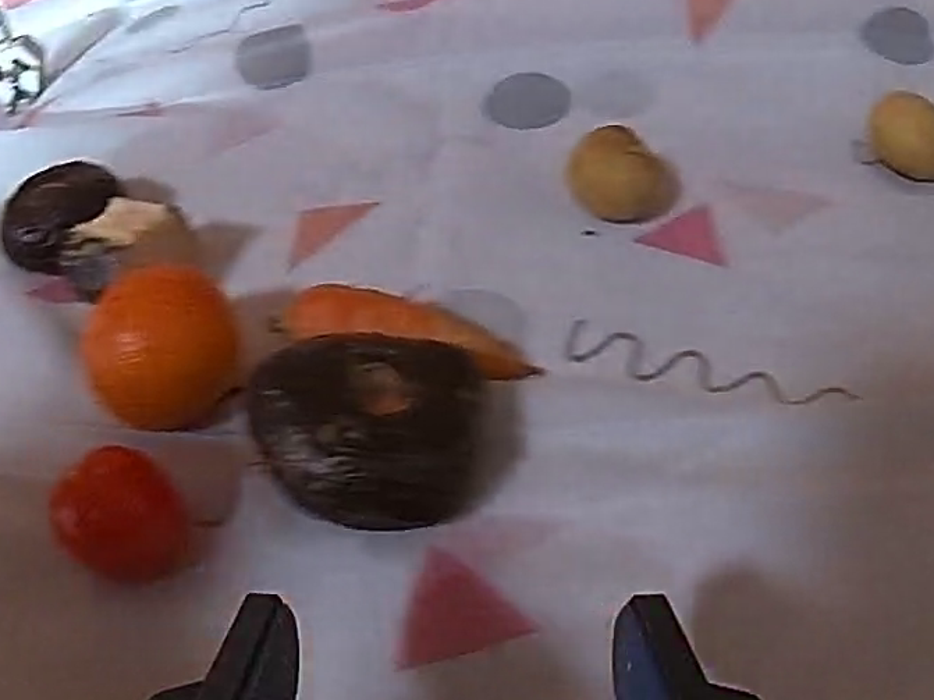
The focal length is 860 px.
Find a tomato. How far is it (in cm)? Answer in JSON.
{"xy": [119, 511], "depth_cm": 16.0}
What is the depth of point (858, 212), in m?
0.22
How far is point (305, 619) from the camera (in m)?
0.16
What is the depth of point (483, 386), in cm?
17.9
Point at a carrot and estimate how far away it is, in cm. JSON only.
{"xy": [397, 323], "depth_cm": 19.3}
